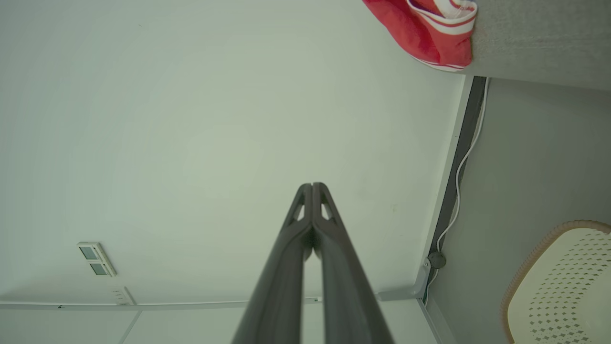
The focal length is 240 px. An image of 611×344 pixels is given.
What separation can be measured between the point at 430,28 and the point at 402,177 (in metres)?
0.554

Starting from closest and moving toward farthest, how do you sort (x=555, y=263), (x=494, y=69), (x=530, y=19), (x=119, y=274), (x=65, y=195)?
(x=530, y=19), (x=494, y=69), (x=555, y=263), (x=65, y=195), (x=119, y=274)

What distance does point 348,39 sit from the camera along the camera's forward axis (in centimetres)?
53.3

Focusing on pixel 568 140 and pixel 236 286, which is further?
pixel 236 286

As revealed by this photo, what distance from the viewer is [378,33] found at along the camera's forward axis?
535mm

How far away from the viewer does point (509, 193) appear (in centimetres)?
54.8

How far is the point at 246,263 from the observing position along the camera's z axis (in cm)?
86.1

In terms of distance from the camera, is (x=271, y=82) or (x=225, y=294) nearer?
(x=271, y=82)

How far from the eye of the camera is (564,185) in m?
0.415

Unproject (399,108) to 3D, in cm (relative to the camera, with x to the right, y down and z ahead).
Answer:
(25.3, -16.5, 63.4)

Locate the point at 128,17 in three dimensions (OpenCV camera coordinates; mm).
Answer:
(-360, -307, 461)

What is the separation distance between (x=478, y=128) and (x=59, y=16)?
1.018m

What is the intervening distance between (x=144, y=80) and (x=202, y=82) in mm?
128

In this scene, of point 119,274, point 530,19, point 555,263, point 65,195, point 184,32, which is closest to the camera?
point 530,19

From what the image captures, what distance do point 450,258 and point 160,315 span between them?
1.104 m

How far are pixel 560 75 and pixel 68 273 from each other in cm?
133.3

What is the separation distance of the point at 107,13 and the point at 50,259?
2.867 ft

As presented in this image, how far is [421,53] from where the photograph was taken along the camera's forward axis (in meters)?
0.270

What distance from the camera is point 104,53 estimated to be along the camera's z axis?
487 mm

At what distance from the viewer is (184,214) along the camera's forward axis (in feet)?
2.399

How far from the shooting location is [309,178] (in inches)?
28.17

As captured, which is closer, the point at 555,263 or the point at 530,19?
the point at 530,19

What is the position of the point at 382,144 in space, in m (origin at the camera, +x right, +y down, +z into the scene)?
(0.222, -0.074, 0.683)
